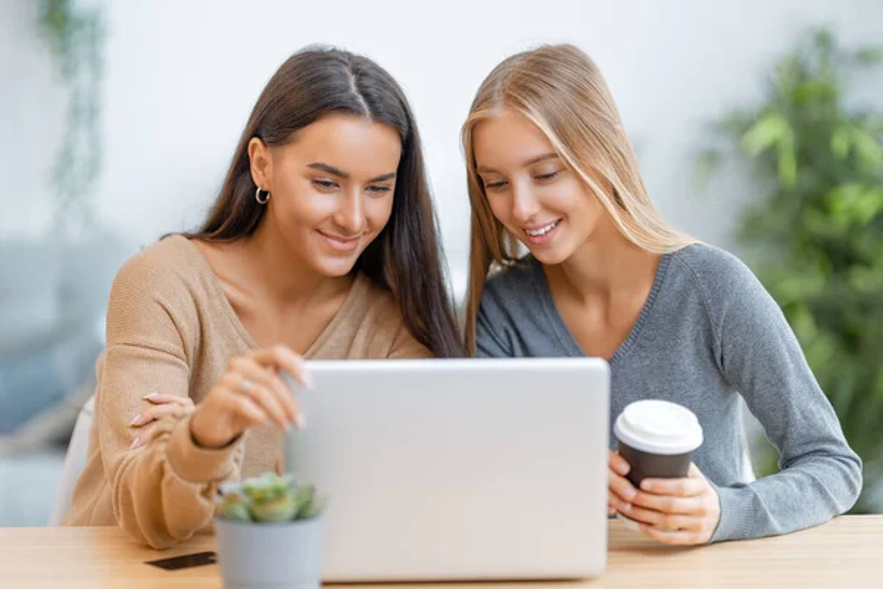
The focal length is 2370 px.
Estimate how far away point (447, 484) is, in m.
2.322
